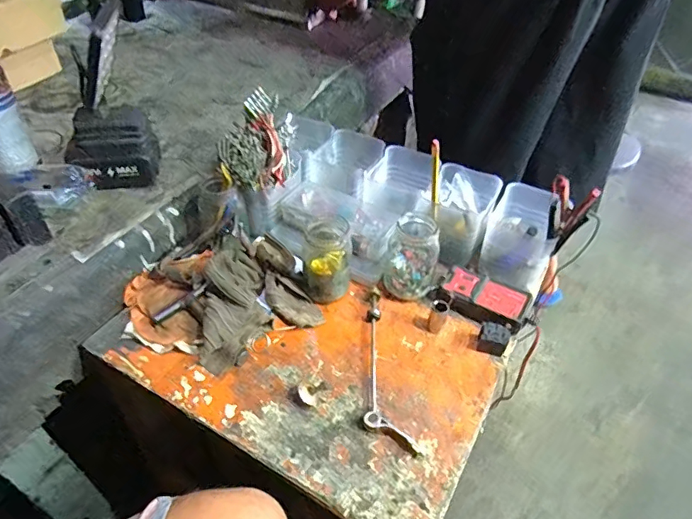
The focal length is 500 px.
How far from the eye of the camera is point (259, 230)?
0.713 meters

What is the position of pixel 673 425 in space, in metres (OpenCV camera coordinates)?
(0.679, 0.345, 1.067)

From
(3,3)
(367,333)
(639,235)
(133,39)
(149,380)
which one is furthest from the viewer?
(639,235)

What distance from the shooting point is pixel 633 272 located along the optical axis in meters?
1.390

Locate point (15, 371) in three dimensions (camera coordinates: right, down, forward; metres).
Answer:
(-0.356, 0.121, 0.523)

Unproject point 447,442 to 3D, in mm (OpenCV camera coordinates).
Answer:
(102, 186, 513)

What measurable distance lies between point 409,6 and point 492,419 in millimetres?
1041

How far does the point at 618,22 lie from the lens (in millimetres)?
848

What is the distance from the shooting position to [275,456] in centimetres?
49.4

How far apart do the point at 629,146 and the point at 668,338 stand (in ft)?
3.040

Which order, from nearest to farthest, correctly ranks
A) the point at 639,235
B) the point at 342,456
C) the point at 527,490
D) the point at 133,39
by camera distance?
the point at 342,456
the point at 527,490
the point at 133,39
the point at 639,235

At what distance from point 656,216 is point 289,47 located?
1250mm

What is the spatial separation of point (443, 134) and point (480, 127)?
0.069 metres

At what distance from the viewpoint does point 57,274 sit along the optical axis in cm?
55.5

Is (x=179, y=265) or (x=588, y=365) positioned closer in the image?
(x=179, y=265)

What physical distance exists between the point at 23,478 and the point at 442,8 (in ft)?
3.096

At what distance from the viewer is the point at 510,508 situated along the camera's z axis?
922 millimetres

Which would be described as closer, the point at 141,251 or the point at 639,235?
the point at 141,251

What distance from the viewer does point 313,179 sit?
2.428 feet

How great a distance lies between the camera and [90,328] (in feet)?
1.958

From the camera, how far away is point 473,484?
94.4cm

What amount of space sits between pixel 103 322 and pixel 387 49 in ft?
2.698

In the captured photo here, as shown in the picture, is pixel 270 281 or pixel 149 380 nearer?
pixel 149 380
